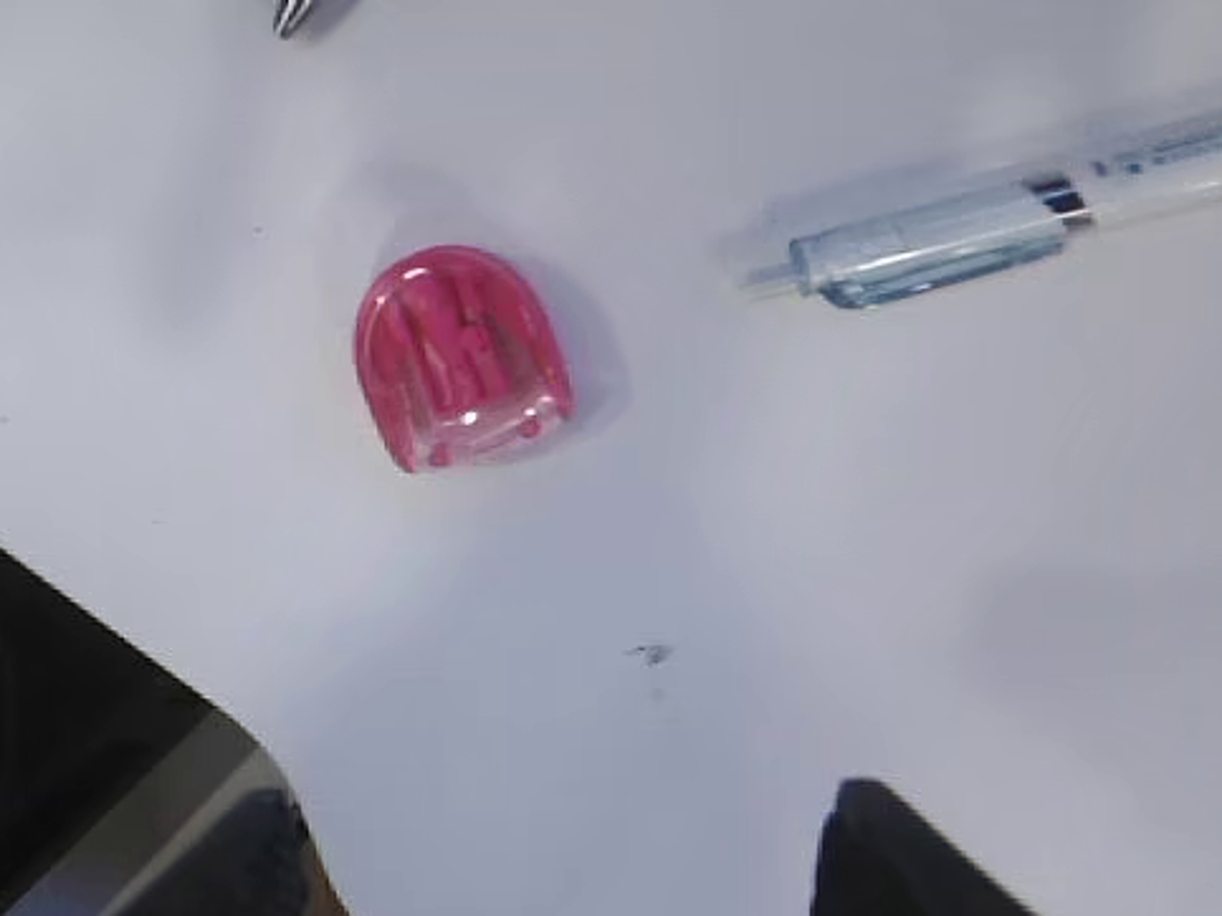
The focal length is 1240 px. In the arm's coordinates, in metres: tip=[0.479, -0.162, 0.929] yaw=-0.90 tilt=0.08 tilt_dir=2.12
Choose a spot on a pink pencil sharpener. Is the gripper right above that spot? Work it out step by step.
Pink pencil sharpener: pixel (464, 378)
Spot straight below the gripper: (587, 407)
Gap right in the picture ~ -0.022 m
Gap up in the picture ~ 0.009 m
Picture right, in the arm's axes = (cos(yaw), sin(yaw)) = (cos(-0.90), sin(-0.90)) = (0.622, -0.783)
Picture up, in the arm's axes = (-sin(yaw), cos(yaw)) = (0.783, 0.622)
Move = gap right * picture right + gap up * picture up = -0.022 * (0.622, -0.783) + 0.009 * (0.783, 0.622) = (-0.007, 0.023) m
Target = tip + move = (0.479, -0.162) + (-0.007, 0.023) = (0.472, -0.139) m
Distance to move = sqrt((-0.007)**2 + 0.023**2) = 0.024 m
Lined up (within 0.02 m)? 0.024 >= 0.02, so no
